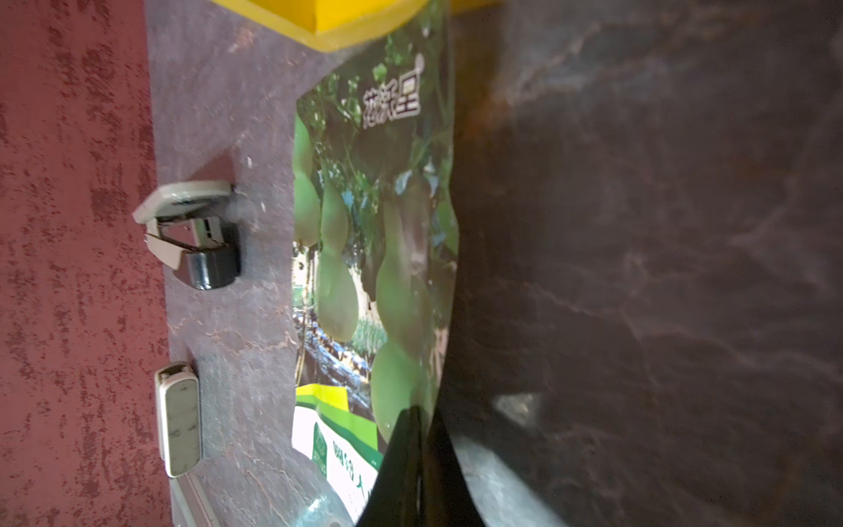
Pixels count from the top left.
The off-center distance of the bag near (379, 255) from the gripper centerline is 1.4 cm to the left.
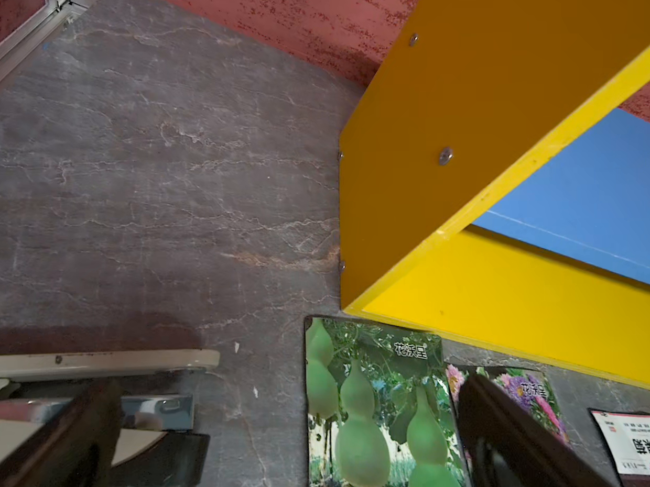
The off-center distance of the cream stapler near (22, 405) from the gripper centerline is 12.7 cm to the left.
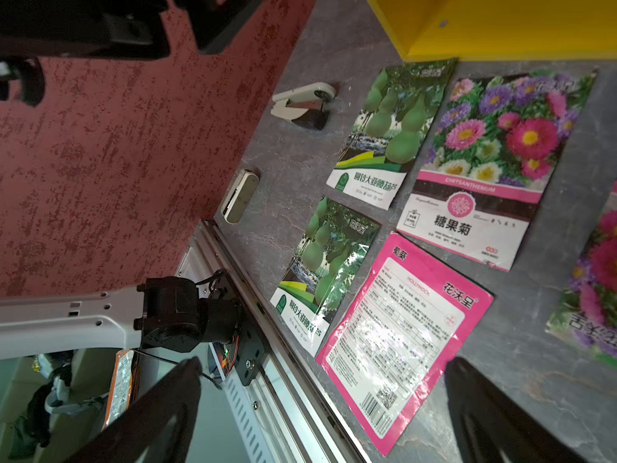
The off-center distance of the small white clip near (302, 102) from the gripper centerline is 3.1 cm to the left.
